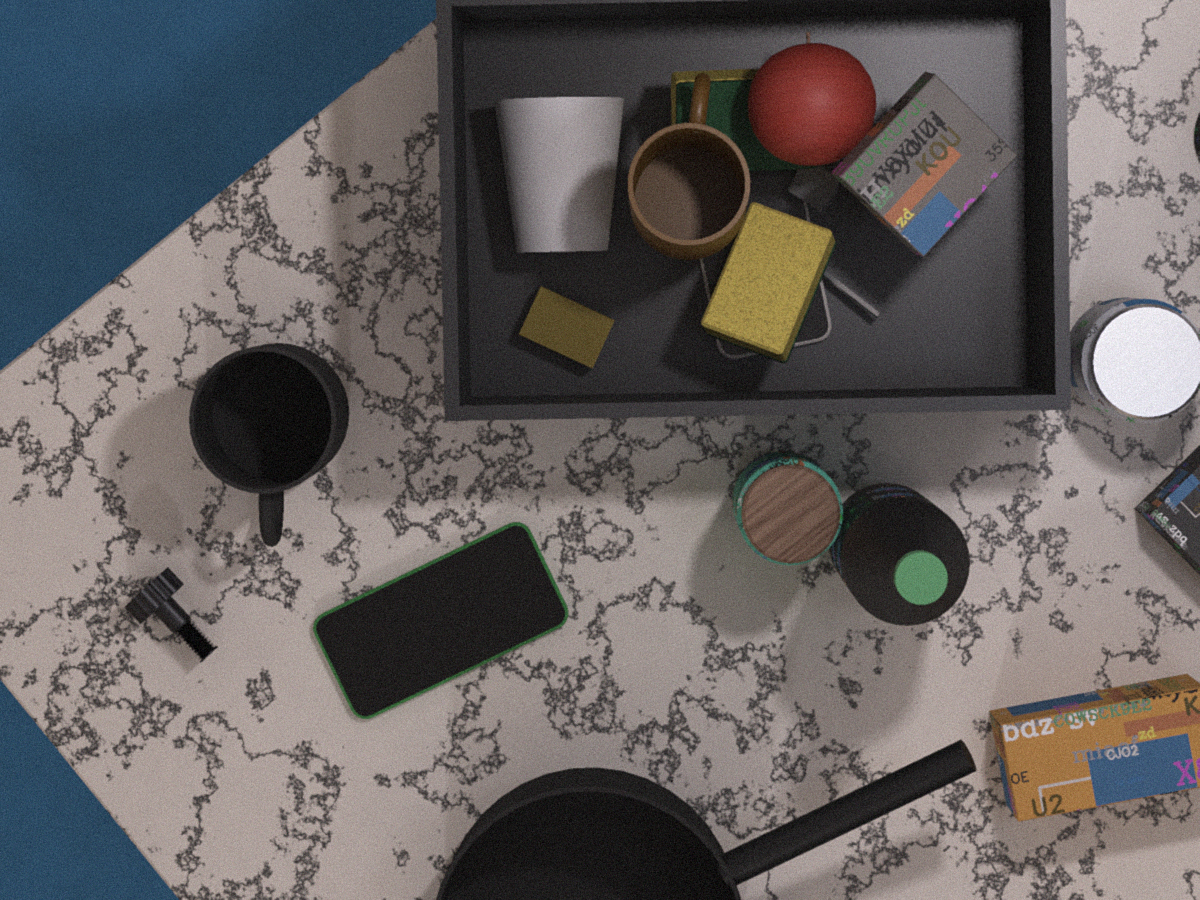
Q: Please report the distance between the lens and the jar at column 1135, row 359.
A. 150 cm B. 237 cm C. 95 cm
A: B.
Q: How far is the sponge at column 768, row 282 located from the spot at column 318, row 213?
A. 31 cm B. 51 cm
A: A.
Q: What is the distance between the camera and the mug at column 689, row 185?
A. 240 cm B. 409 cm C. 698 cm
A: A.
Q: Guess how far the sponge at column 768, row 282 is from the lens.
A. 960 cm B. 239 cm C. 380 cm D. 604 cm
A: B.
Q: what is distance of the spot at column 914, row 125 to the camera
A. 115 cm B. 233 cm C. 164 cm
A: B.
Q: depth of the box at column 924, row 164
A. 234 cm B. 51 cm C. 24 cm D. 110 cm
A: A.
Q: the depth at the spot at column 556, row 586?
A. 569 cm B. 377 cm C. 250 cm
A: C.
